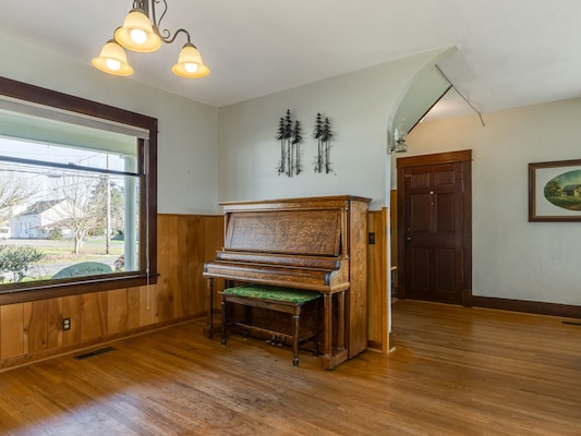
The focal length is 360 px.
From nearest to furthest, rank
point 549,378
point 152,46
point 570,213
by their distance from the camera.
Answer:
point 152,46, point 549,378, point 570,213

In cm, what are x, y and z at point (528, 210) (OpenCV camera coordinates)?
(306, -9, 466)

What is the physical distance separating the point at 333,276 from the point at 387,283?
2.17 ft

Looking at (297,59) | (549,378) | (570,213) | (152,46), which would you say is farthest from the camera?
(570,213)

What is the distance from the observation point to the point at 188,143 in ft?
14.3

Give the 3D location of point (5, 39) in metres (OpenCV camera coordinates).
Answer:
(-2.27, -1.42, 2.93)

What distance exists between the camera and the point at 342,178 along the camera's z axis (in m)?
3.56

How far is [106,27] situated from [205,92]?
1431mm

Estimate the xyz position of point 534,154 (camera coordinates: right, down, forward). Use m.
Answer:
(3.11, -0.81, 4.63)

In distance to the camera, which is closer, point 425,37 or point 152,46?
point 152,46

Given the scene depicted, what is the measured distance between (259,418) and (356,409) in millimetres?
609

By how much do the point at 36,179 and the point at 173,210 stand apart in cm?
136

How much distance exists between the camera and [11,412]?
7.11 ft

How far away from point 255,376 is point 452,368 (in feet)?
5.18

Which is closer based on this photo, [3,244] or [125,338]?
[3,244]

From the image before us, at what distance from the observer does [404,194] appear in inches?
219

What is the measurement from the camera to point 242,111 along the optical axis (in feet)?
14.5

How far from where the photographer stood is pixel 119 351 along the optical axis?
3.25m

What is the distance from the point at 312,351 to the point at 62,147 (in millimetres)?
2925

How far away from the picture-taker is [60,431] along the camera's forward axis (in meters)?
1.98

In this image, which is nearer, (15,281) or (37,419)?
(37,419)

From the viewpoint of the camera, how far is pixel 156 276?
3.92m

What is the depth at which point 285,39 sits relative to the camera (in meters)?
2.95
